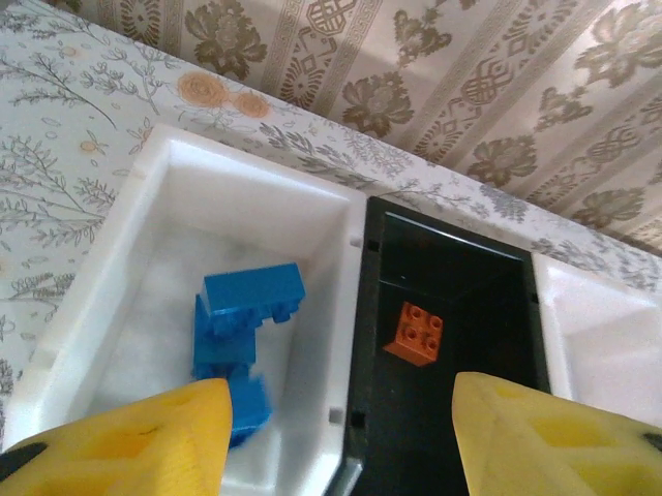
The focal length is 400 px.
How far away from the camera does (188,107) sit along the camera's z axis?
31.7cm

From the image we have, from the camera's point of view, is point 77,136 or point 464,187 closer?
point 77,136

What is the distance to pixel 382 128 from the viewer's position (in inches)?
15.35

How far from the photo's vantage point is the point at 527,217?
16.12 inches

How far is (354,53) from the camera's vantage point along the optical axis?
32.9 cm

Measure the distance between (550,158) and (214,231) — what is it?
324 millimetres

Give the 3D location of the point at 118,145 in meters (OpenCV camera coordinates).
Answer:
(-0.151, -0.073, 0.280)

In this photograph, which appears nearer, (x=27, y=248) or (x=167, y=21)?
(x=27, y=248)

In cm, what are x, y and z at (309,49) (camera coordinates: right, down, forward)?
(-2.1, -16.5, 33.2)

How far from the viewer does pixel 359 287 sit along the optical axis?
20.5cm

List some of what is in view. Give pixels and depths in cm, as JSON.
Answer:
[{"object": "black container", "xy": [455, 259], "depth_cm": 26.6}]

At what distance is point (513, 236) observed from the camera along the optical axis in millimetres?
388

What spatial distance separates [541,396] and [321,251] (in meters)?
0.191

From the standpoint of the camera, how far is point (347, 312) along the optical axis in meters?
0.196

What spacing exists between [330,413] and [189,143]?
0.149 metres

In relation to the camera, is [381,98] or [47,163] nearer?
[47,163]

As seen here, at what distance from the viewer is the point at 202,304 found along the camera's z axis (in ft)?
0.705

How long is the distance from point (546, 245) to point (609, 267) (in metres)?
0.086
